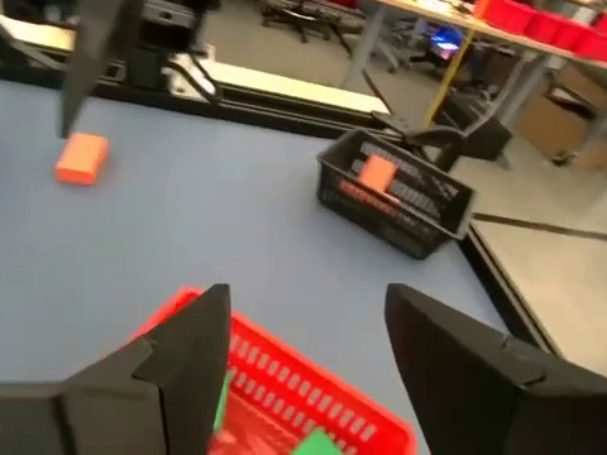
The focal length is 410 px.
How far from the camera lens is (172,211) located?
1.183 ft

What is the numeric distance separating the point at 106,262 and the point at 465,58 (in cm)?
379.1

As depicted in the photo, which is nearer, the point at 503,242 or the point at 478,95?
the point at 503,242

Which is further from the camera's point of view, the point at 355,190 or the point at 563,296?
the point at 563,296

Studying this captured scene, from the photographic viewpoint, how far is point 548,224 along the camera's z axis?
239.3 cm

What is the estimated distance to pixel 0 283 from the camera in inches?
10.11

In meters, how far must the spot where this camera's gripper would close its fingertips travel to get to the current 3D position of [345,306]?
0.242

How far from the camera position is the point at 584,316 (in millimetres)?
1857

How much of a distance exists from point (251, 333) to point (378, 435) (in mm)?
89

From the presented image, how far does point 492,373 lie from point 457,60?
236.2 cm

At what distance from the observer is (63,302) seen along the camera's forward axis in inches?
10.34

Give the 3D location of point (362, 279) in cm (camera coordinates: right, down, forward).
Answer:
(5.2, 4.7, 37.4)

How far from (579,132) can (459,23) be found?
4.979 ft

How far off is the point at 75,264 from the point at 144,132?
0.663 feet

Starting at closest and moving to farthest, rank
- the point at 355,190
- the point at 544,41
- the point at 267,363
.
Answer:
the point at 267,363
the point at 355,190
the point at 544,41

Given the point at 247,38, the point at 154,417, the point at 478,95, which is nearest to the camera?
the point at 154,417

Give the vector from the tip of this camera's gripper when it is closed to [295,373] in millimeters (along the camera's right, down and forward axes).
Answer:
(-6, 65, 125)

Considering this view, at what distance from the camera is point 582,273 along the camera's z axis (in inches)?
83.31

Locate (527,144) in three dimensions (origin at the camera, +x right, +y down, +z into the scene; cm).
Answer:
(171.7, -63.8, 329.6)

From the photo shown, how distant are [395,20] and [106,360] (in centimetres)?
416.8

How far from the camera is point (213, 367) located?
0.082 metres

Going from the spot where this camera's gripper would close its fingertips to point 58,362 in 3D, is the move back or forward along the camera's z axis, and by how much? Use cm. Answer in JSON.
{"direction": "forward", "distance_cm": 12.5}

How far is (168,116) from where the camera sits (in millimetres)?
476

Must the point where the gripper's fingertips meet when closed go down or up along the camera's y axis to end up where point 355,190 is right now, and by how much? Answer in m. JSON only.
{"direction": "up", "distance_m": 0.055}

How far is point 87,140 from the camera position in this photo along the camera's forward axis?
14.71 inches

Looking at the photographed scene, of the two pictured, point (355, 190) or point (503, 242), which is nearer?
point (355, 190)

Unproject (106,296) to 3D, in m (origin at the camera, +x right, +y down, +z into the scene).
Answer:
(-0.140, 0.049, 0.278)
